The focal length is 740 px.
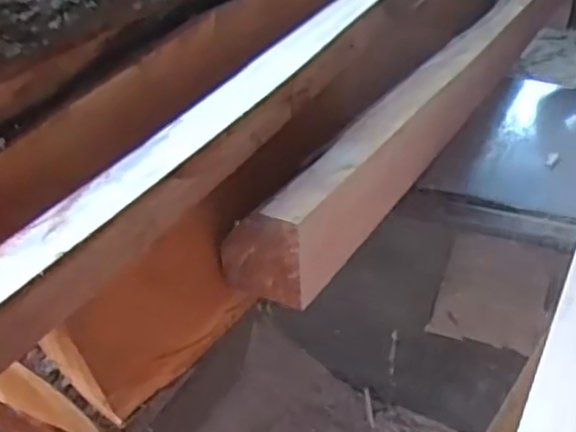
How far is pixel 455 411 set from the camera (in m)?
1.698

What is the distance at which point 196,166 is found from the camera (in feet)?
3.315

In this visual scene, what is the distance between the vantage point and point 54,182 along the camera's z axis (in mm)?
1114

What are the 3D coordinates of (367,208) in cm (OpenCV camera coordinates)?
(13.4, -1.1, 124.1)

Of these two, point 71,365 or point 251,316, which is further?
point 251,316

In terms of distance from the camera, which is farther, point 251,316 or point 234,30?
point 251,316

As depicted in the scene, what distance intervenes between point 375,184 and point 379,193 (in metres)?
0.040

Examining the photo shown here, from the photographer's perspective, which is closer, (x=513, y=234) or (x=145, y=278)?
(x=145, y=278)

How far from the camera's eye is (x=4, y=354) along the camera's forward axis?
741 mm

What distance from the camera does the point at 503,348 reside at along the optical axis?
1613 mm

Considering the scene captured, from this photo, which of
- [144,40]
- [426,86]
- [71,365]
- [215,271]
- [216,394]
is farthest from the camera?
[216,394]

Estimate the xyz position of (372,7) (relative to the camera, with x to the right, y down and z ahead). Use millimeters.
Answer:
(175, -430, 1541)

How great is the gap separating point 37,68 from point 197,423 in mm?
965

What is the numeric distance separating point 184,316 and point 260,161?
266mm

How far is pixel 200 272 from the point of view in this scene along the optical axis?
3.688 ft

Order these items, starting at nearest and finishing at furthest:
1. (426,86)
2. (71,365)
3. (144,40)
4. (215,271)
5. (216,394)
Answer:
1. (71,365)
2. (215,271)
3. (144,40)
4. (426,86)
5. (216,394)

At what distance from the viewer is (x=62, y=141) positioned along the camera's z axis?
1127 mm

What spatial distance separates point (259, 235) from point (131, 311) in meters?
0.217

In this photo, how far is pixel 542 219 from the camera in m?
1.379

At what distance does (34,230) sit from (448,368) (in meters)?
1.102

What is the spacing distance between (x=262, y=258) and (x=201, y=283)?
0.103 m

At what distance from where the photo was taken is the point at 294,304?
112.7 centimetres

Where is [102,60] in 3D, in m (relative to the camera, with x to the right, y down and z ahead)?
(-0.301, -0.251, 1.213)
